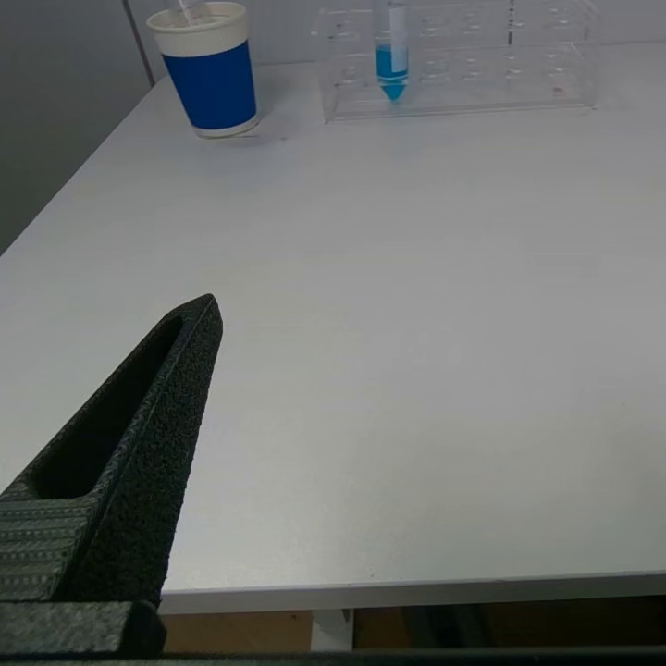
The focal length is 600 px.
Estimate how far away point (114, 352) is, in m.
0.319
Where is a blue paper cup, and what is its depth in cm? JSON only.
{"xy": [205, 49], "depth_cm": 46.5}
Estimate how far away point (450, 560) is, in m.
0.221
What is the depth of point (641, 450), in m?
0.252
